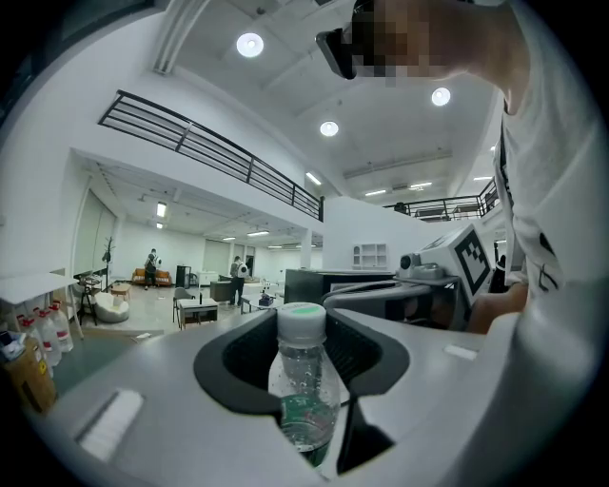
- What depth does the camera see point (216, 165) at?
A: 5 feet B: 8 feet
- B
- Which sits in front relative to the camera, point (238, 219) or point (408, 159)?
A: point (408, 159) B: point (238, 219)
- B
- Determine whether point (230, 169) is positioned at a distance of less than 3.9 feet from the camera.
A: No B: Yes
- A
